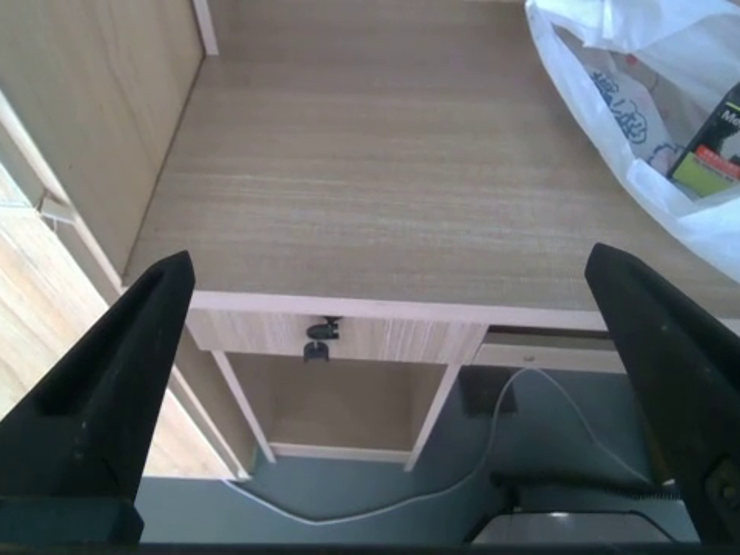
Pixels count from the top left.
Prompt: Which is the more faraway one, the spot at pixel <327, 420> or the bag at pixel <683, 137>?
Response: The more distant is the spot at pixel <327, 420>.

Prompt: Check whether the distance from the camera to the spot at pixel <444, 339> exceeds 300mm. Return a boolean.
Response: true

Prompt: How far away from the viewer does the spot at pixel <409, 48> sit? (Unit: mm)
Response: 597mm, roughly.

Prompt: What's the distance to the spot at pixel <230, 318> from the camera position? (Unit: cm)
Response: 45.3cm from the camera.

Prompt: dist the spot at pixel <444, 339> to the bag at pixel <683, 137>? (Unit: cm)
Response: I get 28.9cm.

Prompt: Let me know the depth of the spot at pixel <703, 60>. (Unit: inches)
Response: 19.1in.

